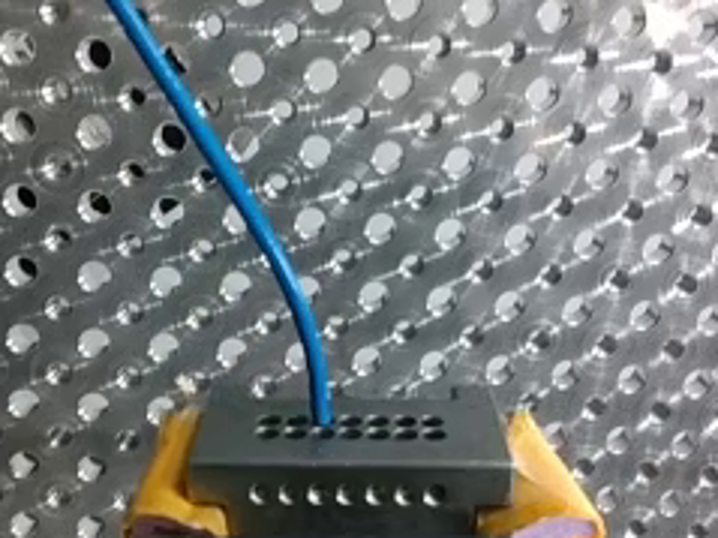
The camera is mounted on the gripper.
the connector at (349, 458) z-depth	11 cm.
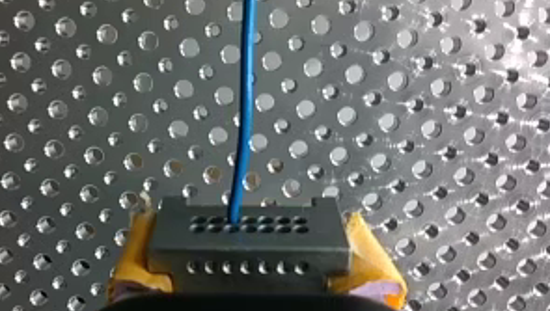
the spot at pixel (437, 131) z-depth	28 cm.
